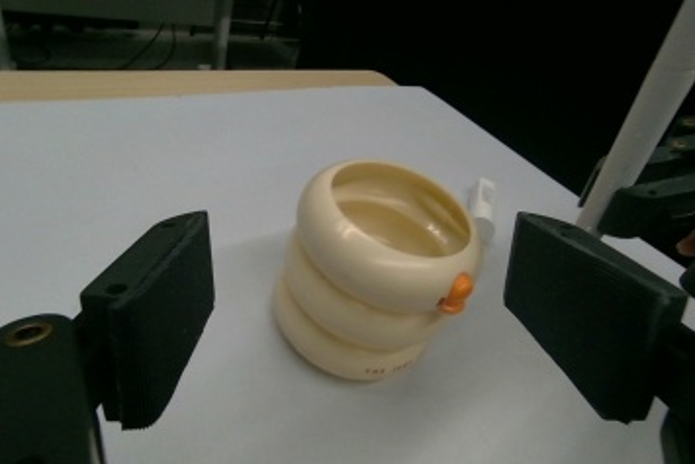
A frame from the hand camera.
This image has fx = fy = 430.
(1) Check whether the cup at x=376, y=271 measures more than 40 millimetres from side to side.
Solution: Yes.
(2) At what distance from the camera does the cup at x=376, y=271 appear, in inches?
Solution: 7.6 inches.
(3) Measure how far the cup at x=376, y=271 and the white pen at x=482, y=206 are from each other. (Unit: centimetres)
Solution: 24.5 centimetres.
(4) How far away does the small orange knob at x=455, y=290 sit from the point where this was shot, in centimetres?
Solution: 19.9 centimetres.
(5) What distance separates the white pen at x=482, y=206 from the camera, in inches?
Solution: 15.8 inches.
